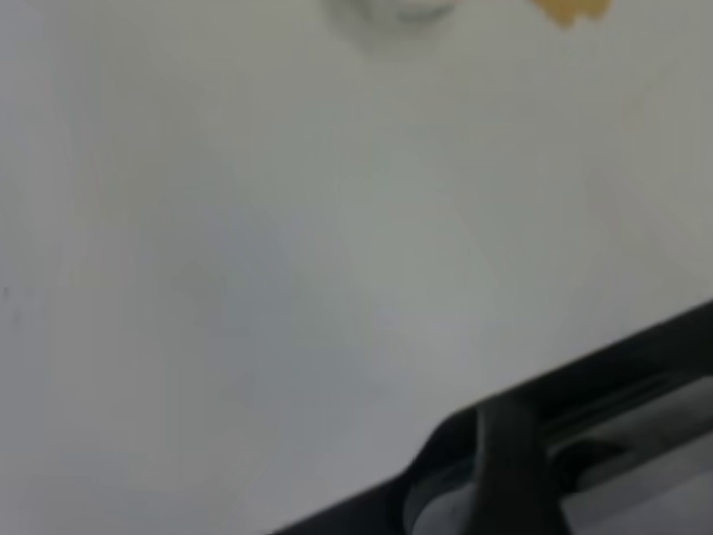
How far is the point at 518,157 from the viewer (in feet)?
1.82

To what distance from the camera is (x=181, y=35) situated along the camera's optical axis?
0.54m

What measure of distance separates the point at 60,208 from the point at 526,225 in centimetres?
31.7

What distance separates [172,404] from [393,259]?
0.18 meters

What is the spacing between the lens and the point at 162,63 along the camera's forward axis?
0.54m

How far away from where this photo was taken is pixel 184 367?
536mm

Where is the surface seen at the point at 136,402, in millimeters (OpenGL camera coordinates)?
(-147, -91, -534)

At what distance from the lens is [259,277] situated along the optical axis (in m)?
0.54

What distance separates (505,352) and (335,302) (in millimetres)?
126

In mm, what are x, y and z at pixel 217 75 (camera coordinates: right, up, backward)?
(-94, 131, -542)

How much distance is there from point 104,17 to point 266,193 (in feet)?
0.52

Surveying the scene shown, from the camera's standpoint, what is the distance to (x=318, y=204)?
0.55 metres

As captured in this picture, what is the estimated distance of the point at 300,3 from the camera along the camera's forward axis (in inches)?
21.53

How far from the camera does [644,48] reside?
0.56m

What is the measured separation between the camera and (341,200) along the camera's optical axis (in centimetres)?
54.6

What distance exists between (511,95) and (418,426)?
242 millimetres

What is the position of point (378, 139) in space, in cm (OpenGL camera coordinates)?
(1.6, 9.0, -54.8)

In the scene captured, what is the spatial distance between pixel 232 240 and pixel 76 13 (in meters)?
0.18
